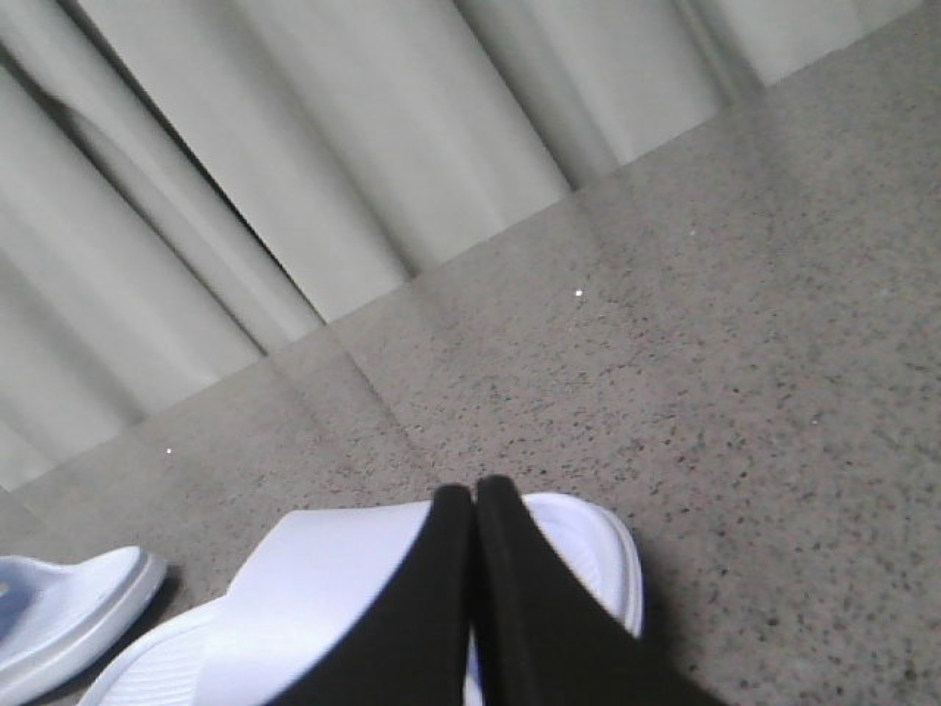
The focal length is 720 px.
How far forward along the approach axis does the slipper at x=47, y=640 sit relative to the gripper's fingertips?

0.187 m

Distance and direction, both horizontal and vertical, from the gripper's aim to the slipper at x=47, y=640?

left: 0.209 m, down: 0.194 m

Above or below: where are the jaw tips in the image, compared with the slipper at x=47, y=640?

above

